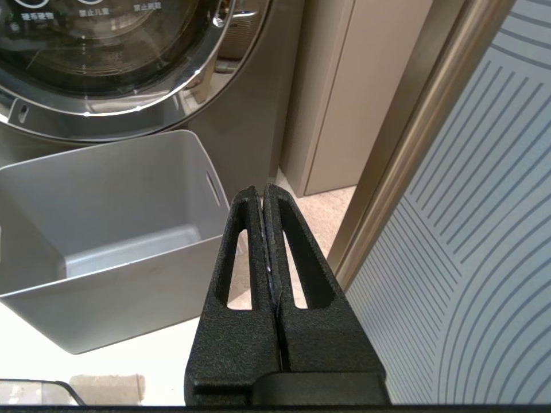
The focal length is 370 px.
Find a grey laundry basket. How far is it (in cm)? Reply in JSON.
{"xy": [105, 217], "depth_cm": 78.1}
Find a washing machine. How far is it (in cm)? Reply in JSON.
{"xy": [11, 81], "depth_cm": 53.7}
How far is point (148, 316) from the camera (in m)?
0.671
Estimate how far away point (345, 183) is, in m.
0.947
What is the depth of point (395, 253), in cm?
46.2
